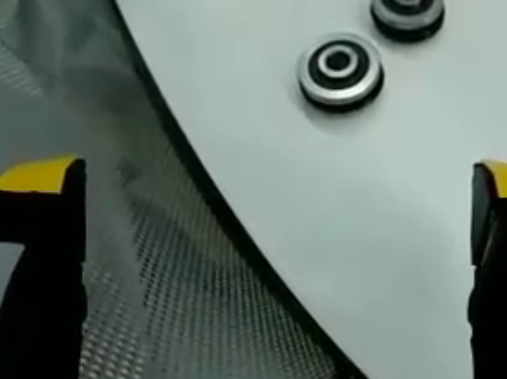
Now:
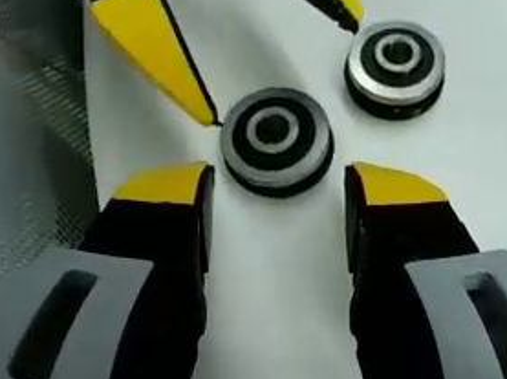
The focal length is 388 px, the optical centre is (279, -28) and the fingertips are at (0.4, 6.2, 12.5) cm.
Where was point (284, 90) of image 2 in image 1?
[335, 34]
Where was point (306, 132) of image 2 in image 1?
[362, 60]
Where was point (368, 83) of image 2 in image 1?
[390, 15]
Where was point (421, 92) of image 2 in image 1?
[430, 18]
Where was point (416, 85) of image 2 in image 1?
[425, 12]
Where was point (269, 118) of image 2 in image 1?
[334, 53]
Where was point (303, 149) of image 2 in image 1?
[362, 72]
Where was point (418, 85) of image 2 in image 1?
[426, 12]
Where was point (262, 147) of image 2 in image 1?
[333, 73]
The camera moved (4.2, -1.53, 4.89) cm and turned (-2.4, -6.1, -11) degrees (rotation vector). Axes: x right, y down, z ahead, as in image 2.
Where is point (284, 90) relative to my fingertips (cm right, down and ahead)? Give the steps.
Same point in image 1: (335, 34)
Lens distortion: small
With the camera's turn undone = (335, 34) rotated by (2.4, 6.1, 11) degrees = (366, 32)
Shift in x = 366 − 284 = 82 px
Pixels from centre = 366 − 279 = 87 px
Depth = (focal length × move right − pixels from centre × move ahead) ÷ shift = (388 × 4.2 − 87 × 4.89) ÷ 82 = (1629.6 − 425.43) ÷ 82 = 1204.17 ÷ 82 = 14.7 cm
Right of the camera ≈ 0.2 cm
Down from the camera ≈ 4.6 cm
From the fingertips = (right, down, depth) − fingertips = (0.2, 4.6, 14.7) − (0.4, 6.2, 12.5) = (-0.2, -1.6, 2.2) cm
Between the fingers? no
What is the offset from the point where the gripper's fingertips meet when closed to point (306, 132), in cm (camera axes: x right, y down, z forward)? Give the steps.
Same point in image 1: (362, 60)
Lens distortion: large, but it has little effect on this depth
With the camera's turn undone = (362, 60) rotated by (2.4, 6.1, 11) degrees = (388, 64)
Shift in x = 388 − 306 = 82 px
Pixels from centre = 388 − 279 = 109 px
Depth = (focal length × move right − pixels from centre × move ahead) ÷ shift = (388 × 4.2 − 109 × 4.89) ÷ 82 = (1629.6 − 533.01) ÷ 82 = 1096.59 ÷ 82 = 13.4 cm
Right of the camera ≈ 1.0 cm
Down from the camera ≈ 5.9 cm
From the fingertips = (right, down, depth) − fingertips = (1.0, 5.9, 13.4) − (0.4, 6.2, 12.5) = (0.6, -0.3, 0.9) cm
Between the fingers? maybe
